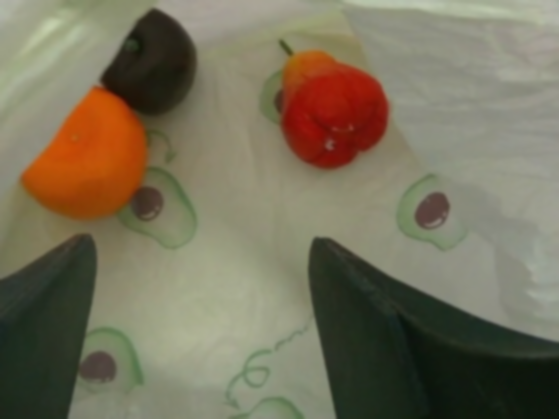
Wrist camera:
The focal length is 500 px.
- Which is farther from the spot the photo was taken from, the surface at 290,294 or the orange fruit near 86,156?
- the surface at 290,294
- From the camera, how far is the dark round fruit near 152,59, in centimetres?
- 27.3 centimetres
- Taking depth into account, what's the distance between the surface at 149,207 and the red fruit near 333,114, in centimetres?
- 12.6 centimetres
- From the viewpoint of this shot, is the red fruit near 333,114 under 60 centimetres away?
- yes
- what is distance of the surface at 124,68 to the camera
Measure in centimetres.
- 27.0 centimetres
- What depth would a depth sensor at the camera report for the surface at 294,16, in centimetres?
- 33.8 centimetres
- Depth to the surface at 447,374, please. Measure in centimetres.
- 7.0 centimetres
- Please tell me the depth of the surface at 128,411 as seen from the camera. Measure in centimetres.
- 28.2 centimetres
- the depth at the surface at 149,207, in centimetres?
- 30.6 centimetres
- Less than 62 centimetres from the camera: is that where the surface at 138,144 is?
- yes
